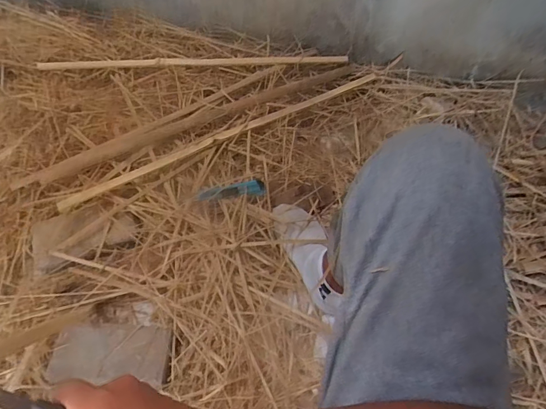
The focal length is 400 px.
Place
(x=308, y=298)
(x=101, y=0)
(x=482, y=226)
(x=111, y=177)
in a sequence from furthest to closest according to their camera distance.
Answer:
1. (x=101, y=0)
2. (x=111, y=177)
3. (x=308, y=298)
4. (x=482, y=226)

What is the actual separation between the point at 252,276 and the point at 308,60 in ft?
1.924

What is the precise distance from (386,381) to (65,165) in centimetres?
79.1

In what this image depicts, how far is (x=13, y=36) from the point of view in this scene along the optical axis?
39.95 inches

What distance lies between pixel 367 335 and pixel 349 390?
0.059 meters

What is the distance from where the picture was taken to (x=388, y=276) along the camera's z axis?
393mm

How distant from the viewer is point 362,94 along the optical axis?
98.5 cm

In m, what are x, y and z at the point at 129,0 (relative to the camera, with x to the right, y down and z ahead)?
(-0.387, -0.552, 1.079)

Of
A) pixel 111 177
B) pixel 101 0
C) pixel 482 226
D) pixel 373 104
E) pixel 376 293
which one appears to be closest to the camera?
pixel 482 226

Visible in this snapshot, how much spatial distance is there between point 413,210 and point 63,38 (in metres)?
1.023

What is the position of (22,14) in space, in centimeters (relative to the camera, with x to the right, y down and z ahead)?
(-63.4, -48.0, 101.0)

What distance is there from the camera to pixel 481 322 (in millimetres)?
357

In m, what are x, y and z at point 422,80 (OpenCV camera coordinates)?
(0.375, -0.311, 1.002)

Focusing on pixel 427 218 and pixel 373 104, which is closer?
pixel 427 218

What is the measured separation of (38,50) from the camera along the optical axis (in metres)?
1.028

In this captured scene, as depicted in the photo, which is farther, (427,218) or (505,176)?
(505,176)

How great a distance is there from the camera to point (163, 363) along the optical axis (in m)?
0.703

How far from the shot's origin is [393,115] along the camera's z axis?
97.4 centimetres

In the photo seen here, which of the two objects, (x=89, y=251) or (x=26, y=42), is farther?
(x=26, y=42)

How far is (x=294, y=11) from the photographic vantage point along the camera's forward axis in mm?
972

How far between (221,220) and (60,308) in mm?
348

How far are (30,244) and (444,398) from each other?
2.713ft

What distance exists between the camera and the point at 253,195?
0.836m
